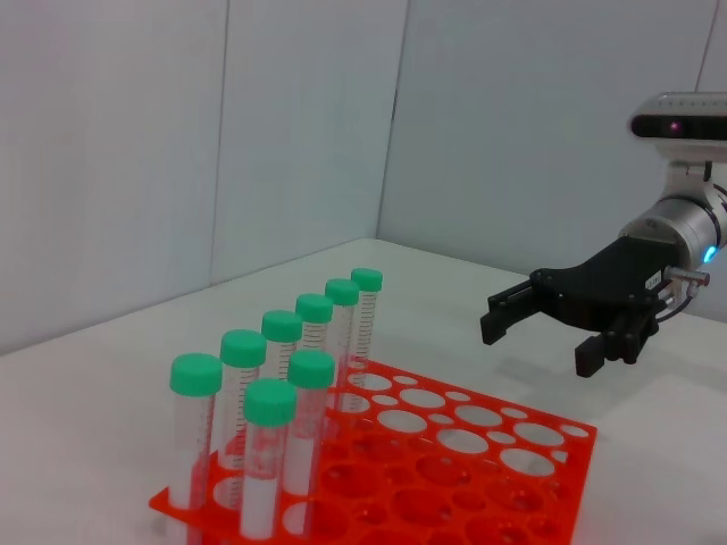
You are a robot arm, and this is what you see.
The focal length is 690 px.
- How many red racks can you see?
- There is one red rack.
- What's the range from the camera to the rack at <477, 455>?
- 37.4 cm
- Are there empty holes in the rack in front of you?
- Yes, many of the rack's holes are empty.
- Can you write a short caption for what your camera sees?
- Capped clear tubes stand in a red rack on a white table, with a black robotic gripper nearby.
